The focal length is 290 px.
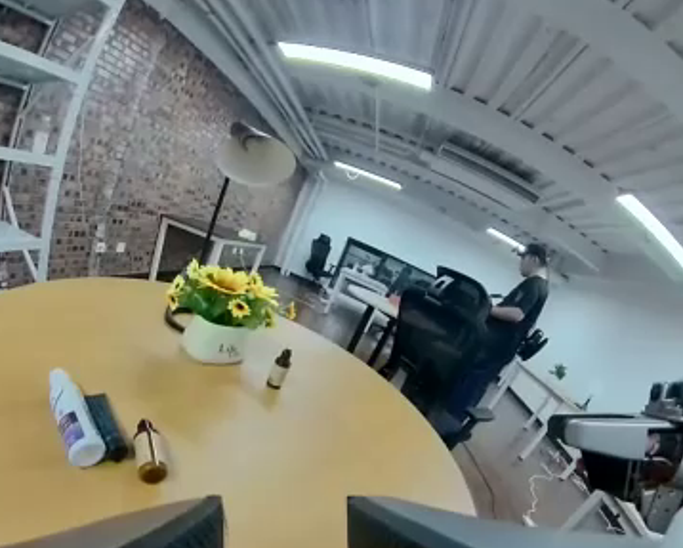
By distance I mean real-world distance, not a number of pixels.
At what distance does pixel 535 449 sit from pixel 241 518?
169.55 inches

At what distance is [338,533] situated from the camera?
0.805 feet

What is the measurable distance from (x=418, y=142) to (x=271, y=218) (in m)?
2.950

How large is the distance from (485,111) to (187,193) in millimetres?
3136

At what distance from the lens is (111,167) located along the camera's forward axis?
1912mm

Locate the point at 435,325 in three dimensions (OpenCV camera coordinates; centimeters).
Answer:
(41.5, 21.1, 124.8)

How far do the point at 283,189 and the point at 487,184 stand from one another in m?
3.552

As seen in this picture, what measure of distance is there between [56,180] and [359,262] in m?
5.085

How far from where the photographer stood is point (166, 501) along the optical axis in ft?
0.621

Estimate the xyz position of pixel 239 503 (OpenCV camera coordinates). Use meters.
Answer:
(-0.103, 0.243, 0.230)

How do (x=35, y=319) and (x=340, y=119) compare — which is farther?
(x=340, y=119)

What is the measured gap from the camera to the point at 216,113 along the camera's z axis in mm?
2991

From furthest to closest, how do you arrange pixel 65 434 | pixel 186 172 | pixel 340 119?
1. pixel 340 119
2. pixel 186 172
3. pixel 65 434

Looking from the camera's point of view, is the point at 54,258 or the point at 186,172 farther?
the point at 186,172

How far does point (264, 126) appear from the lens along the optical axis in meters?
4.106

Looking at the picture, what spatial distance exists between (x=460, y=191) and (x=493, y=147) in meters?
1.514

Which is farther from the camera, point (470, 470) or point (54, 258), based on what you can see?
point (470, 470)

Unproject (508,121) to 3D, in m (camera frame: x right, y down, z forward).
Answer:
(1.604, -1.510, 2.638)

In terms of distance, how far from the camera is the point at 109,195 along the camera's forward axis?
1.976 meters

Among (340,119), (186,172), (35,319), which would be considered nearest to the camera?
(35,319)

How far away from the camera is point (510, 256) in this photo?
5347 millimetres

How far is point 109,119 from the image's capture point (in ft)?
5.733

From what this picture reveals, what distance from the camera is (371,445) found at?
45.4 cm
